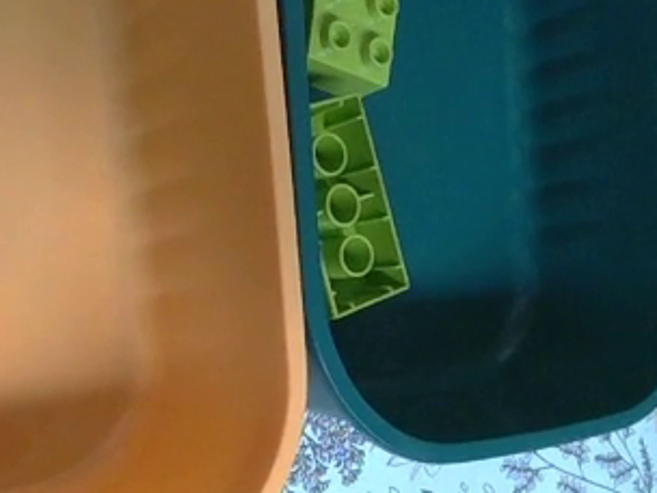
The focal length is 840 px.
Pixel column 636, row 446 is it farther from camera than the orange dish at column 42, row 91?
yes

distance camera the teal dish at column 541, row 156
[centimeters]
approximately 34.1 cm

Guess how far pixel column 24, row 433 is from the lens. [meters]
approximately 0.218 m

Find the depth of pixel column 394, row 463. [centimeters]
approximately 30.1 cm

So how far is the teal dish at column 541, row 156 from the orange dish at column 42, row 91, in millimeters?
approximately 193 mm

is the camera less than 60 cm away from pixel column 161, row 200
yes

